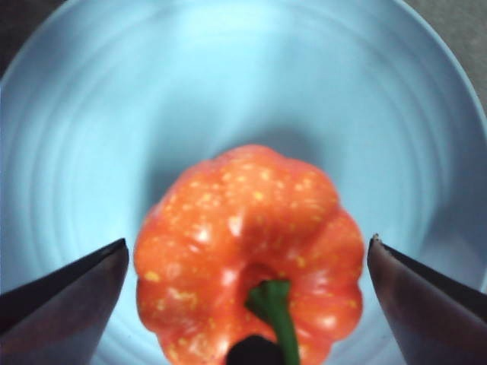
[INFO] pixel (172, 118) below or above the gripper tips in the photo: Above
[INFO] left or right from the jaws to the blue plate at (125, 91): Left
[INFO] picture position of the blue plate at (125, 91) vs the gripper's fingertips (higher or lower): Higher
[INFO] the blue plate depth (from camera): 15.1cm
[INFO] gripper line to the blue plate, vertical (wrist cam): 5.5cm up
